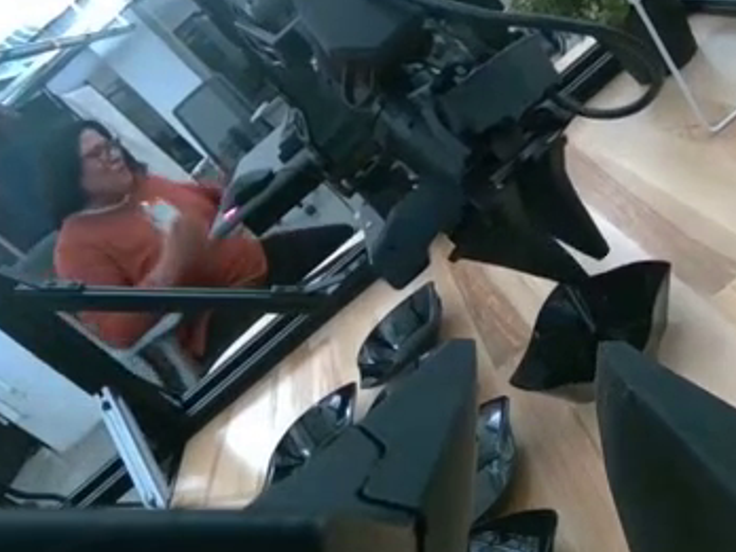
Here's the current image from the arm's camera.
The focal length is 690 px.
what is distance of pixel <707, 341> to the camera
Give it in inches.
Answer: 14
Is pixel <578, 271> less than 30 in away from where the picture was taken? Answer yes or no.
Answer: Yes.
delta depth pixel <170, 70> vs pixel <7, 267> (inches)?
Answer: 131
